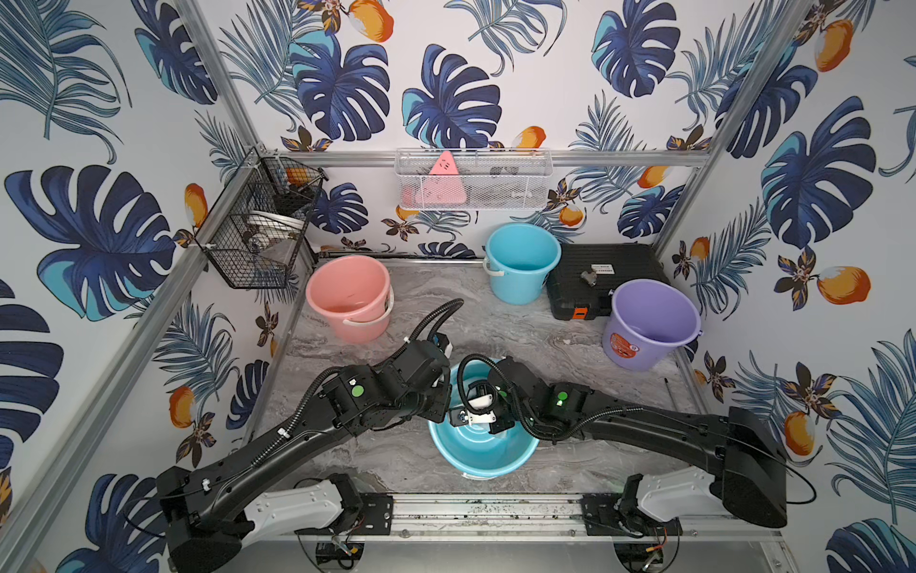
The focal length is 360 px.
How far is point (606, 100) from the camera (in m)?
0.852
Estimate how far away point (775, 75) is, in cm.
77.4
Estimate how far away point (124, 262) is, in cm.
58.0
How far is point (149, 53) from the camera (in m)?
0.634
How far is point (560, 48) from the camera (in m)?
0.762
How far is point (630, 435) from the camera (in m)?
0.498
